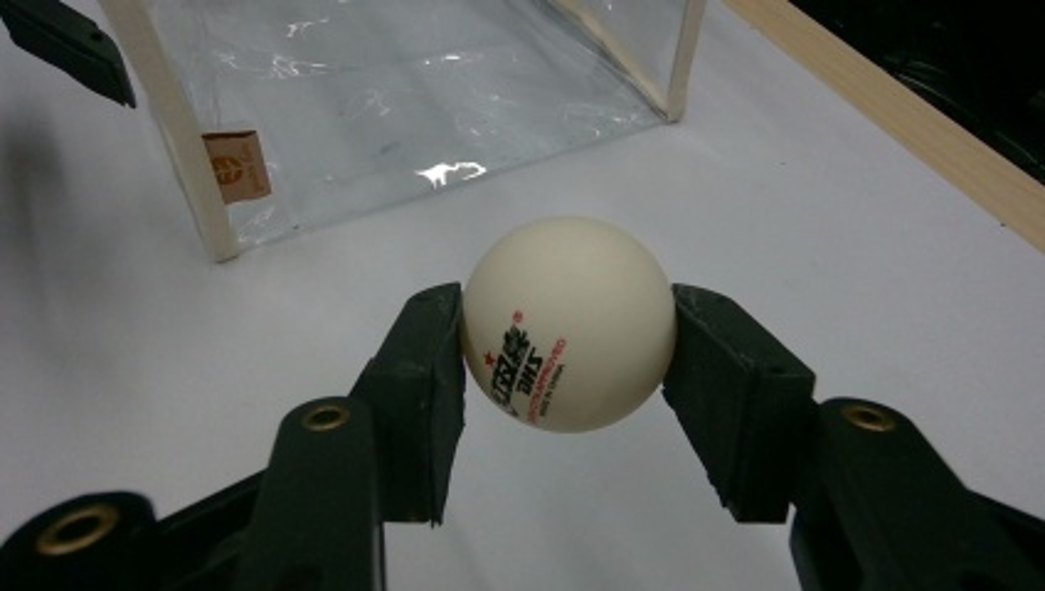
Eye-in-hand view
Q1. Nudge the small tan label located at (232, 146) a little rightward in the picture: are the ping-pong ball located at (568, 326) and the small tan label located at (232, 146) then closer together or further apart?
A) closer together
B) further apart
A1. A

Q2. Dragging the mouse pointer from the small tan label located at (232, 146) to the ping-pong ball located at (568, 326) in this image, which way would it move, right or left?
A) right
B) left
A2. A

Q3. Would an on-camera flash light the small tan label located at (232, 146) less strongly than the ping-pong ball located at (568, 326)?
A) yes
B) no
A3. A

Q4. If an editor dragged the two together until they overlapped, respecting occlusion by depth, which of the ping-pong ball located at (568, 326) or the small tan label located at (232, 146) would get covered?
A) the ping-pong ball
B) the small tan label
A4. B

